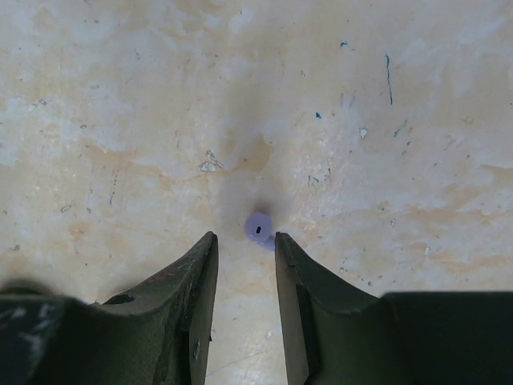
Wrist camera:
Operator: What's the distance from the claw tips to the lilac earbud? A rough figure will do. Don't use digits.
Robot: One inch
